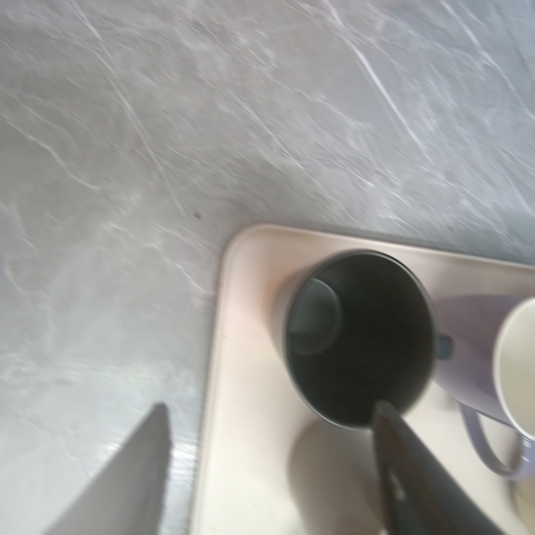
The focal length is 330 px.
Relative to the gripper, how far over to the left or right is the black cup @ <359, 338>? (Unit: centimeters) right by 6.7
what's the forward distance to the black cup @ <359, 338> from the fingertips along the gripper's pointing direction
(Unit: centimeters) 12.6
